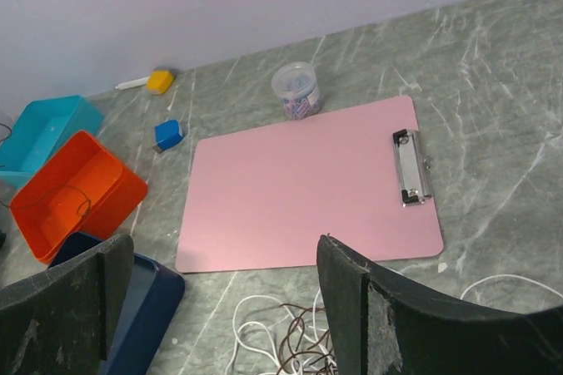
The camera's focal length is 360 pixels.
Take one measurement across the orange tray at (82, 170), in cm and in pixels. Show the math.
Actual span ≈ 20.2 cm
Opposite edges: (31, 249), (115, 158)
Span in pixels = √((115 − 31)² + (249 − 158)²) = 124 px
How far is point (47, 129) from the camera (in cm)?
80.1
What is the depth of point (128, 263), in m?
0.142
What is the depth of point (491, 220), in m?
0.349
